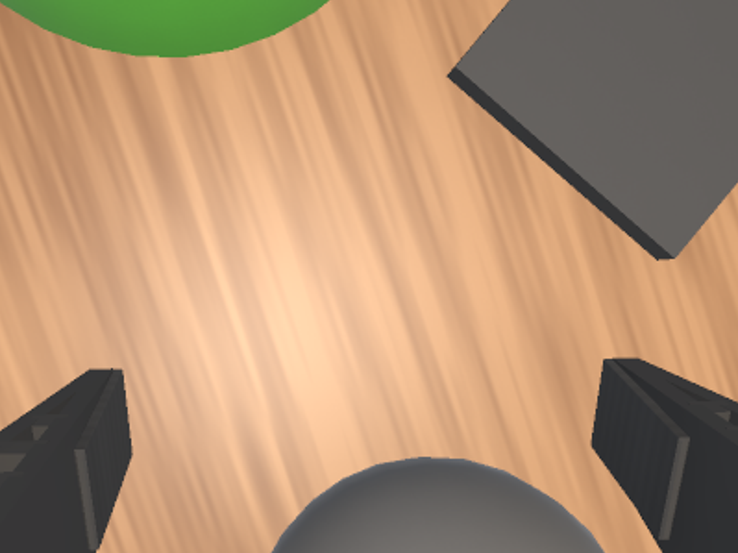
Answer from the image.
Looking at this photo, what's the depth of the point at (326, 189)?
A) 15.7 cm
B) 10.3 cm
A

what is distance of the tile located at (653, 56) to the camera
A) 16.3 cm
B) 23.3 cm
A

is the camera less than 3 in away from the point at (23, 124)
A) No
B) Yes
A

